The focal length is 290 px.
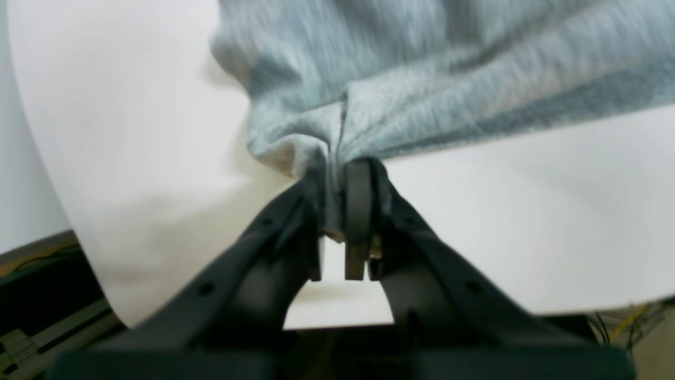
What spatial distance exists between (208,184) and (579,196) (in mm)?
236

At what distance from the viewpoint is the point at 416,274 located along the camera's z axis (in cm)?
7.7

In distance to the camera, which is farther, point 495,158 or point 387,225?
point 495,158

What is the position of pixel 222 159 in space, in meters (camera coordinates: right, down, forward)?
(-0.088, -0.024, 0.208)

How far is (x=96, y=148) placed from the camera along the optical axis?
0.25m

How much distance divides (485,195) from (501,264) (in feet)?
0.15

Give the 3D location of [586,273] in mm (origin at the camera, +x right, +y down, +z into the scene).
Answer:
(133, 44, 155)

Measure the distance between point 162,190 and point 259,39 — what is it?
0.496ft

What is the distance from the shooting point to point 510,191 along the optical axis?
6.17 inches

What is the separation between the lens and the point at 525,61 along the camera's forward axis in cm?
12.8

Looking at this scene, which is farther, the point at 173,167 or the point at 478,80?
the point at 173,167

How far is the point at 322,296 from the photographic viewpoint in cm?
21.5

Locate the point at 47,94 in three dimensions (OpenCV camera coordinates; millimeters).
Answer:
(-262, -88, 249)

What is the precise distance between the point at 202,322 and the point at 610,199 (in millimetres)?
182

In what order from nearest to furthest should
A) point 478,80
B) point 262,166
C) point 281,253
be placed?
point 281,253, point 478,80, point 262,166

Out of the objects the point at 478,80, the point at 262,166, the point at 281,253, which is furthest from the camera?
the point at 262,166

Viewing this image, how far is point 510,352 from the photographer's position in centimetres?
4.0

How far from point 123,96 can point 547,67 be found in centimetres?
27.9

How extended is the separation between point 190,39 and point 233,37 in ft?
0.13

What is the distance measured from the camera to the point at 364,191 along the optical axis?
0.10 meters

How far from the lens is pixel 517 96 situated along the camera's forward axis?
13.1 cm

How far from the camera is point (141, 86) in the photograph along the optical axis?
0.21m
